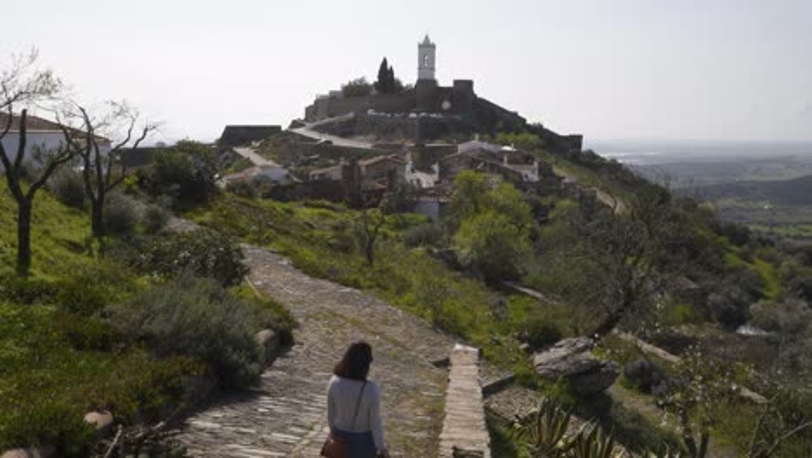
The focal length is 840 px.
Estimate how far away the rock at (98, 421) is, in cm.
706.2
